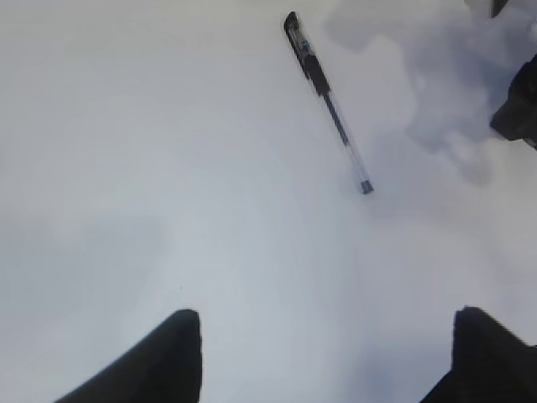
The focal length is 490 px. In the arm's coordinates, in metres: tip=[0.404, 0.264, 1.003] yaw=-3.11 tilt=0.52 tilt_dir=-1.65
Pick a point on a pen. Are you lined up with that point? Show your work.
Pen: pixel (302, 48)
Spot straight below the gripper: (302, 307)
Gap right in the picture ≈ -0.004 m
Gap up in the picture ≈ 0.194 m
Picture right, in the arm's axes = (cos(yaw), sin(yaw)) = (cos(-3.11), sin(-3.11)) = (-1.000, -0.032)
Picture up, in the arm's axes = (-sin(yaw), cos(yaw)) = (0.032, -1.000)
Move = gap right · picture right + gap up · picture up = -0.004 · (-1.000, -0.032) + 0.194 · (0.032, -1.000) = (0.010, -0.194) m
Target = tip + move = (0.404, 0.264) + (0.010, -0.194) = (0.414, 0.070) m
Length of the move = √(0.010² + (-0.194)²) = 0.194 m
Lined up (within 0.02 m)? 0.194 ≥ 0.02, so no
